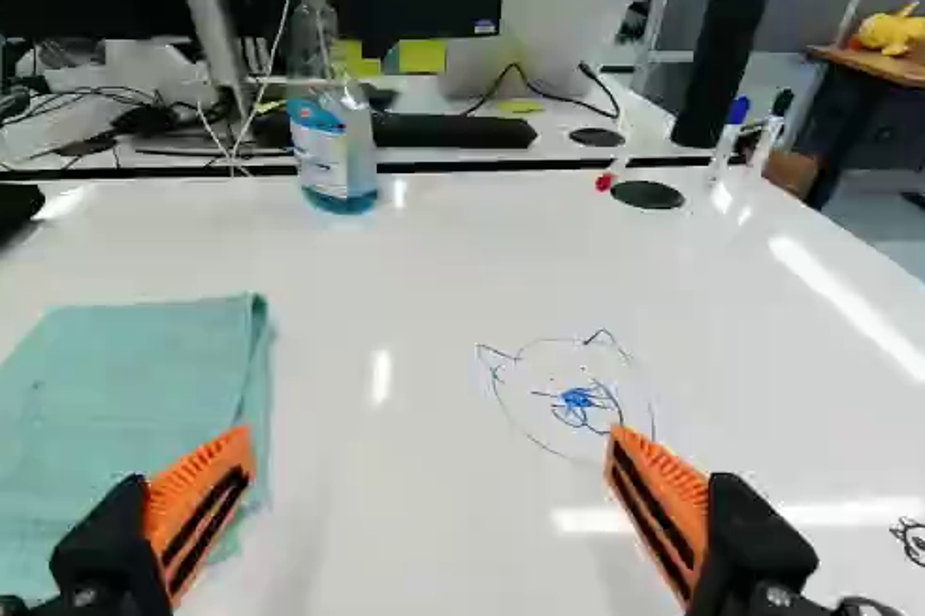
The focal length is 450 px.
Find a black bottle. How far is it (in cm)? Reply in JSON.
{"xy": [724, 40], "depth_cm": 59.9}
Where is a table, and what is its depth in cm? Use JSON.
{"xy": [407, 573], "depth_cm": 22.3}
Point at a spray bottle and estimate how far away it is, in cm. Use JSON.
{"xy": [332, 130], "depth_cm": 48.3}
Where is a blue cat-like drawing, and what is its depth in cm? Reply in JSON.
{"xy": [571, 404], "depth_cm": 31.2}
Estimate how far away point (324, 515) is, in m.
0.246
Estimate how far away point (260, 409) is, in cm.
29.7
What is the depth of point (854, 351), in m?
0.354
